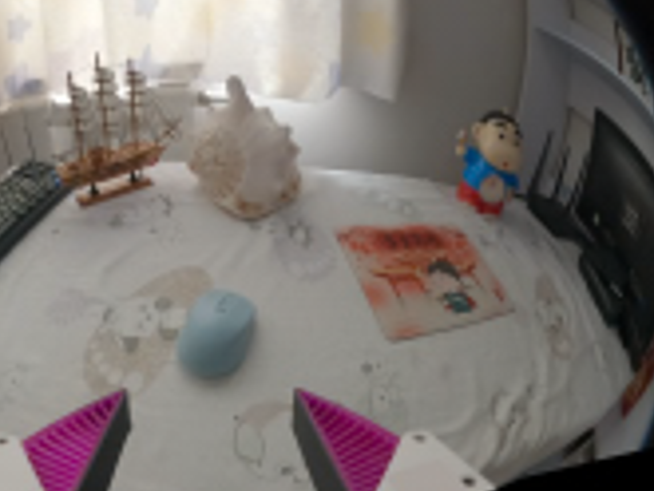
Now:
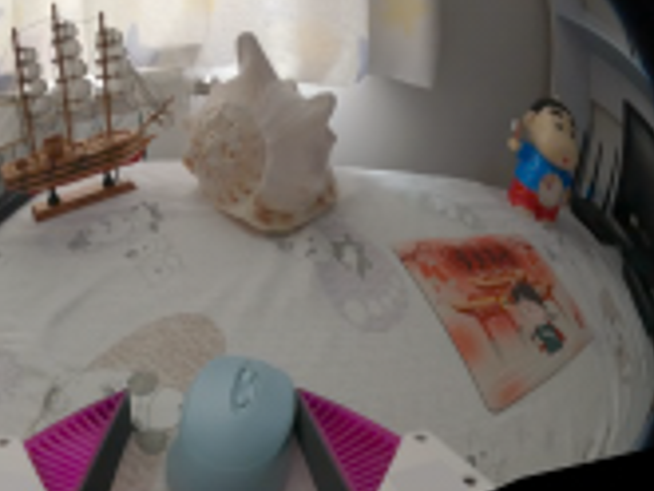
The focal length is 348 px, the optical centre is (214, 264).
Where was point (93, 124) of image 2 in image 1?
[123, 139]
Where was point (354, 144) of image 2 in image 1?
[325, 147]
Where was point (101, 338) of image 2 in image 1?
[137, 281]
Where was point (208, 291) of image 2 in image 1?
[203, 254]
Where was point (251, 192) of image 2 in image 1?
[234, 190]
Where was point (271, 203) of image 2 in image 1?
[247, 198]
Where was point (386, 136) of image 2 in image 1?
[356, 139]
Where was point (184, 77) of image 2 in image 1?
[189, 91]
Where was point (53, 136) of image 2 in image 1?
[96, 148]
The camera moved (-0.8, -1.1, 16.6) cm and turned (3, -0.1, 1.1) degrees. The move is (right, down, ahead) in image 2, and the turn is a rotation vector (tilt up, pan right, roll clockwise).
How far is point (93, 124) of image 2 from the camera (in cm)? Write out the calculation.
In image 1: (123, 139)
Lens distortion: too large to triangulate
Estimated depth: about 34.2 cm
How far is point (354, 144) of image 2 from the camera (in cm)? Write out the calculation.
In image 1: (325, 147)
Lens distortion: too large to triangulate
Estimated depth: about 64.4 cm
